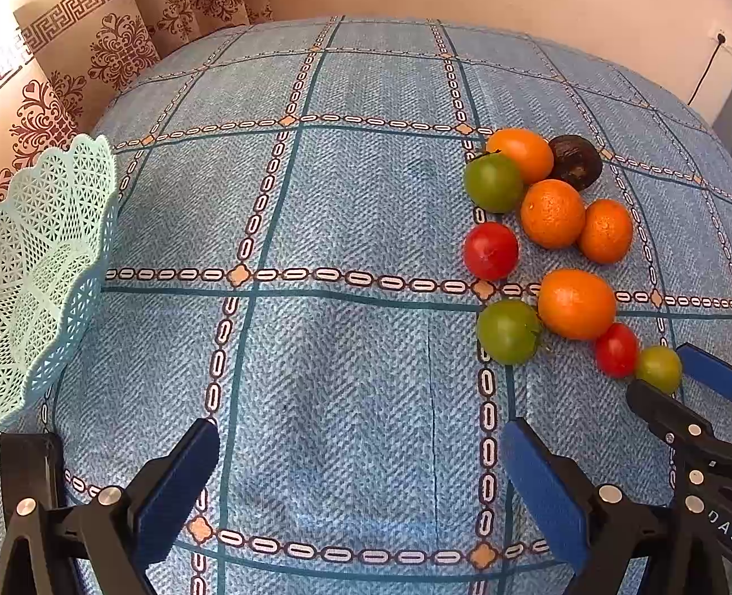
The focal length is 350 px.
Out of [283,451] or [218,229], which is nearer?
[283,451]

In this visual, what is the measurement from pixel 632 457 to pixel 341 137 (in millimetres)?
261

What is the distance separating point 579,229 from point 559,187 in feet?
0.08

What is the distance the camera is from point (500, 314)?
13.9 cm

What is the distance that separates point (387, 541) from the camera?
12.0cm

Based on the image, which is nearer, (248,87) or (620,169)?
(620,169)

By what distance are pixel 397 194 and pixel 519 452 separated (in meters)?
0.15

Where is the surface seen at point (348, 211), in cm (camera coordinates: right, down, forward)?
(-0.9, -4.8, 18.9)

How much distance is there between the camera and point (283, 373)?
147 millimetres

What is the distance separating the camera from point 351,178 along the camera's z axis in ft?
0.66

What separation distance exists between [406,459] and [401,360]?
1.76 inches

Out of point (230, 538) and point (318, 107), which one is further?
point (318, 107)

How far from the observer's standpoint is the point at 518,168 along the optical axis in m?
0.18

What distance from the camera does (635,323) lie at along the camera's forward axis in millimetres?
159

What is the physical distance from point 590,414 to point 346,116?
0.793 ft

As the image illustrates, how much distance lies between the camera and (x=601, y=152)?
21.7cm

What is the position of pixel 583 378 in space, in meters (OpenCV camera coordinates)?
(0.111, 0.039, 0.148)

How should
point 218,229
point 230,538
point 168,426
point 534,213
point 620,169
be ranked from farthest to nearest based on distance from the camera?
point 620,169, point 218,229, point 534,213, point 168,426, point 230,538

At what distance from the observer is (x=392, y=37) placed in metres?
0.30

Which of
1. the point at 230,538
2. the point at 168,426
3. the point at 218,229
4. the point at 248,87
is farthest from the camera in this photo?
the point at 248,87

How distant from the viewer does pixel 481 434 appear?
0.453 feet

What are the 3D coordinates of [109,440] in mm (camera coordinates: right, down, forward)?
(-133, 71, 131)

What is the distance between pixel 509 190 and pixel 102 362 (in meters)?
0.24
